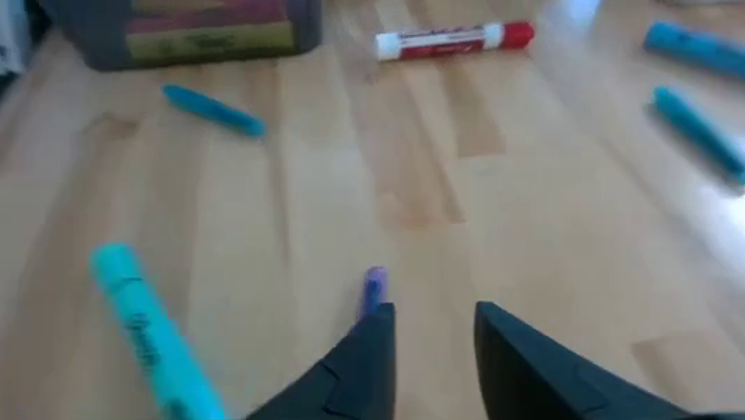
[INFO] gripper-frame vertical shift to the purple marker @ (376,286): Down by 3.2 cm
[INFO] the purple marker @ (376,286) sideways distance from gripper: Left by 2.1 cm
